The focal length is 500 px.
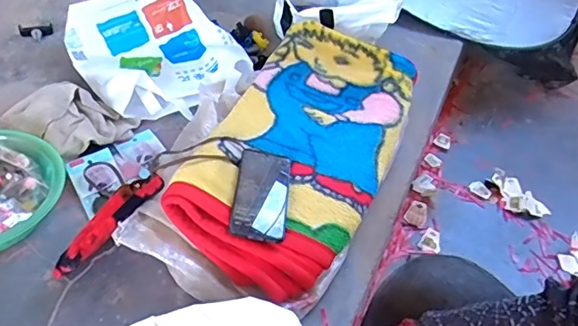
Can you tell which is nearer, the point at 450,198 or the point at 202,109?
the point at 202,109

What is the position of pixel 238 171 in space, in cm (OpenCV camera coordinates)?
(-7.7, 1.3, 76.6)

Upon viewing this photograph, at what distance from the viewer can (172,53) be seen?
3.662 ft

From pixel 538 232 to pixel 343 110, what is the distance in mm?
564

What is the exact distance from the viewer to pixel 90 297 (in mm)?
691

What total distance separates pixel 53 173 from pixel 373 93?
1.863 feet

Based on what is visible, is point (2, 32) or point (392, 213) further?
point (2, 32)

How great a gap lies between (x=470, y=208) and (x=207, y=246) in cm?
71.5

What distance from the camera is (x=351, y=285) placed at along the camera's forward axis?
0.754 m

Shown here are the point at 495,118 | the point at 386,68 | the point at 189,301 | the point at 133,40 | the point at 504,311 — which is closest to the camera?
the point at 504,311

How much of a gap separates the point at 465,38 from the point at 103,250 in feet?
3.608

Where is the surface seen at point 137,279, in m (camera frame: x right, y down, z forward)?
(-0.218, 0.167, 0.721)

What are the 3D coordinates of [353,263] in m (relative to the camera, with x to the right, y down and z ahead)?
(0.100, 0.156, 0.781)

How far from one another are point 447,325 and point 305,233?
371mm

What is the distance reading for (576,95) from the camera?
1.546 metres

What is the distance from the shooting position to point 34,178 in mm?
772

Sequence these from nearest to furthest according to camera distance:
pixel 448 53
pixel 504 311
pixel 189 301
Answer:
pixel 504 311
pixel 189 301
pixel 448 53

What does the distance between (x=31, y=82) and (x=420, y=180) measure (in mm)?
871

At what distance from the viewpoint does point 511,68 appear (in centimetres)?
161.7

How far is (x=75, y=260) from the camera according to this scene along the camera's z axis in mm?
644

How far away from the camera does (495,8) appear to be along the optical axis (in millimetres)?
1449

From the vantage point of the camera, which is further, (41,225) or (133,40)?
(133,40)

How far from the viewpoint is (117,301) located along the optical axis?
27.27 inches
